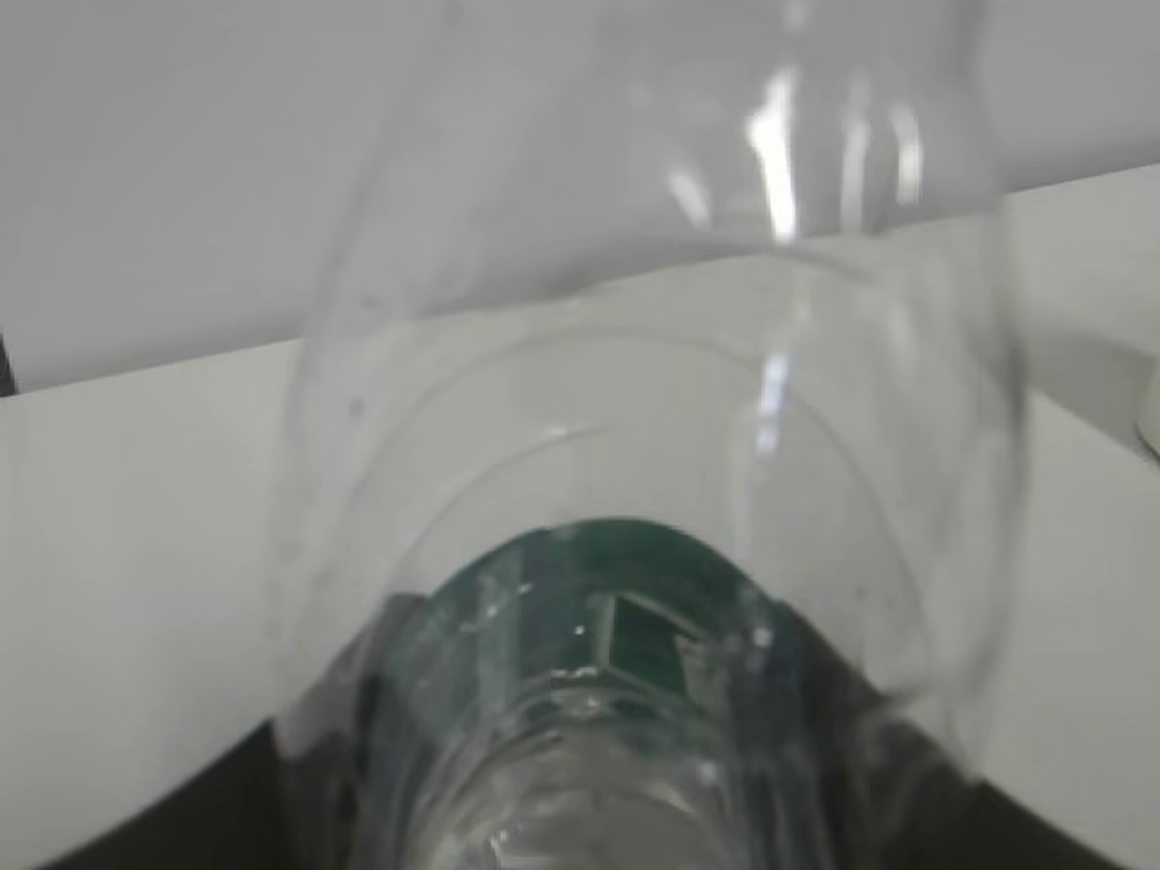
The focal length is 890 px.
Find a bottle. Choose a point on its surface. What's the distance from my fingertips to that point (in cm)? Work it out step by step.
Where the fingertips would meet: at (597, 639), depth: about 12.0 cm
Bottle: at (622, 388), depth: about 27.5 cm
Forward = object depth - fingertip depth = 27.5 - 12.0 = 15.5 cm
Right of the fingertips: about 1.1 cm
Down from the fingertips: about -3.7 cm
Distance = sqrt(forward^2 + right^2 + down^2) = sqrt(15.5^2 + 1.1^2 + (-3.7)^2) = 16.0 cm
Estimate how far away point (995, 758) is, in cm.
17.9
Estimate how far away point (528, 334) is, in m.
0.299
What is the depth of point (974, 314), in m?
0.341
